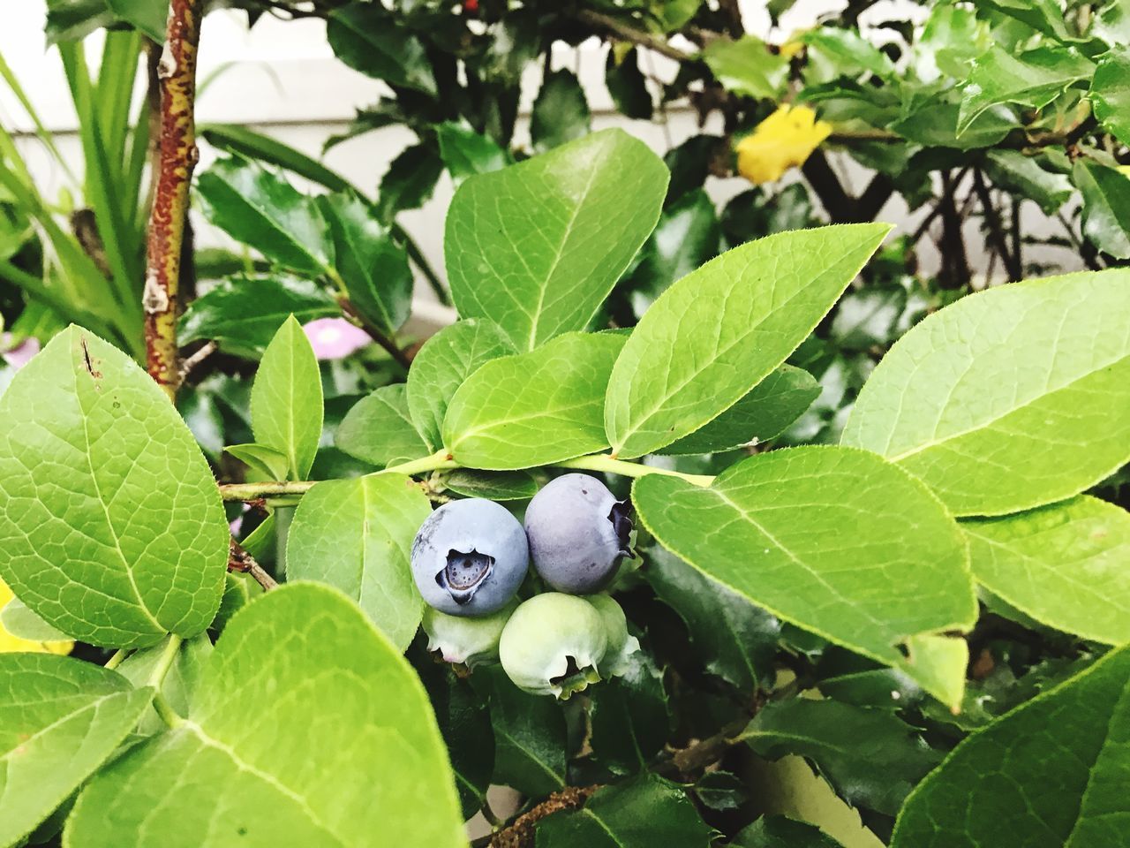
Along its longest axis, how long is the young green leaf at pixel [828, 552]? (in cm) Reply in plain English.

Roughly 4.0 cm at its longest.

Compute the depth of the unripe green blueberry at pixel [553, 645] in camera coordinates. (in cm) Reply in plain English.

Depth: 12.8 cm.

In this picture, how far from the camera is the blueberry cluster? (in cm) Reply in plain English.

12.9 cm, roughly.

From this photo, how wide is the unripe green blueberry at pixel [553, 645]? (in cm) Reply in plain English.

I'd say 1.4 cm.

